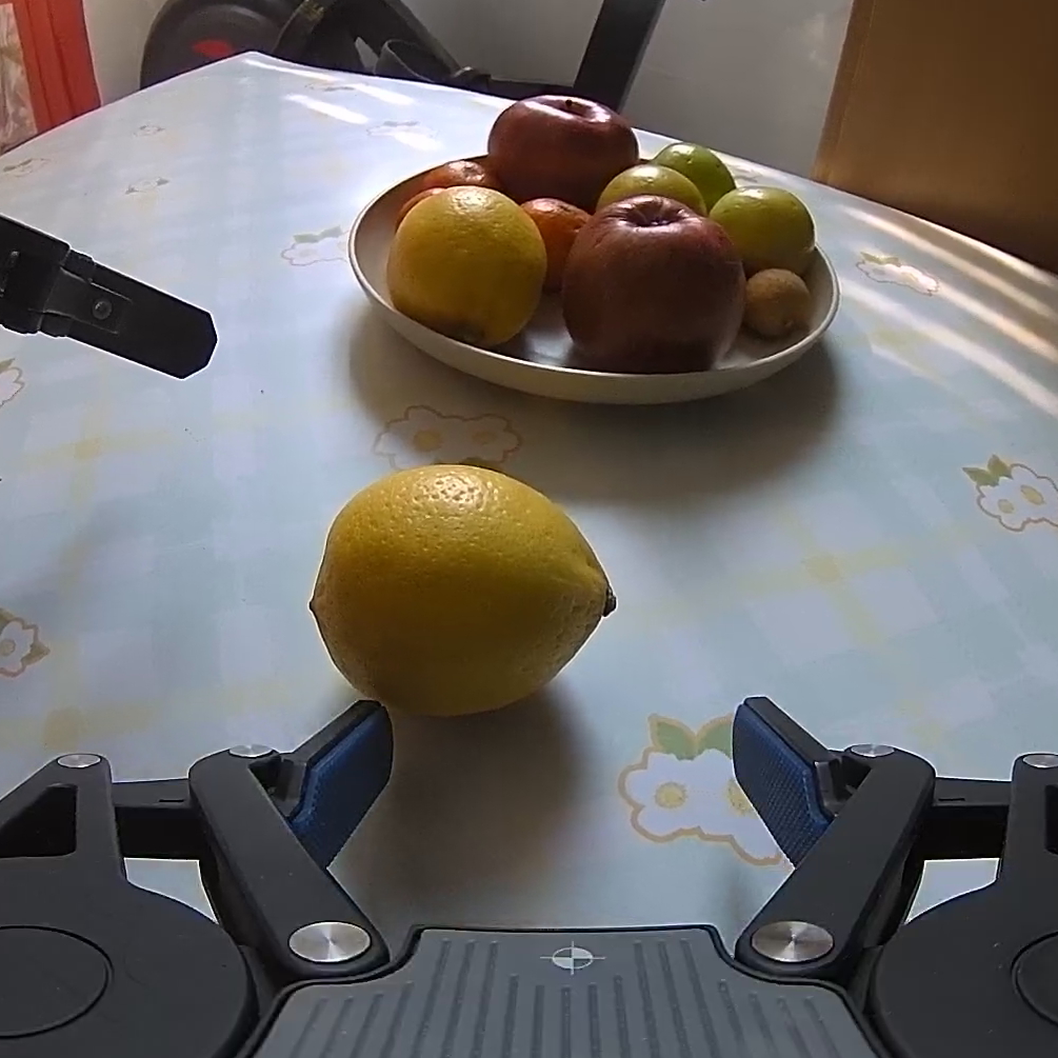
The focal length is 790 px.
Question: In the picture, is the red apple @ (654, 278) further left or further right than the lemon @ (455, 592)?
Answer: right

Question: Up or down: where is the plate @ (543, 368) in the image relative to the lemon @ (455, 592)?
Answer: up

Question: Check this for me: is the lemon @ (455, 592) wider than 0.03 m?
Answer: yes

